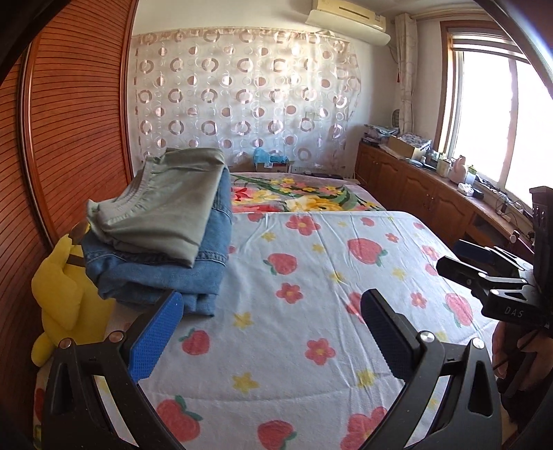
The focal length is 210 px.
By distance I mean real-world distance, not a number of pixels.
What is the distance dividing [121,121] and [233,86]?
46.05 inches

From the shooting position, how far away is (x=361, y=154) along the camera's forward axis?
208.8 cm

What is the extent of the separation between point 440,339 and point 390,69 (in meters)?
2.679

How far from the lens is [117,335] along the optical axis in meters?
0.061

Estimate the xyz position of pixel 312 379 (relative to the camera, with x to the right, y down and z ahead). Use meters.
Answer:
(0.044, 0.152, 0.184)

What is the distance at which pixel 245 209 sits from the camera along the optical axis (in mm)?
1034

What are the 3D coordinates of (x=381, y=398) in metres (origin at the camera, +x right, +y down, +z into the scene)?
(0.119, 0.179, 0.157)

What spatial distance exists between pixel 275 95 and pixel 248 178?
39.95 inches

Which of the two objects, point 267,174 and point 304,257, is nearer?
point 304,257

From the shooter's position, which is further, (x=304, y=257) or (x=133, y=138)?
(x=133, y=138)

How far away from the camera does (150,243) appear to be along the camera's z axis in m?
0.192

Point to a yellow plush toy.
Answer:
(65, 297)

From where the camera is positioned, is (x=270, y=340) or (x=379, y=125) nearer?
(x=270, y=340)

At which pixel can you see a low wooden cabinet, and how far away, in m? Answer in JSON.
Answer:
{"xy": [428, 192], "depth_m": 1.282}

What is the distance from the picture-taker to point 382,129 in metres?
1.812

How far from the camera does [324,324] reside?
244 millimetres

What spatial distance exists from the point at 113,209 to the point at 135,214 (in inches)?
1.13

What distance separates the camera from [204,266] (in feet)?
0.742

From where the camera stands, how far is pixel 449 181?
4.021ft

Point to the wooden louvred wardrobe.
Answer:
(76, 138)

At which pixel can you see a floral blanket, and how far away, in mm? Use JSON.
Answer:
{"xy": [304, 197], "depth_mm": 1232}
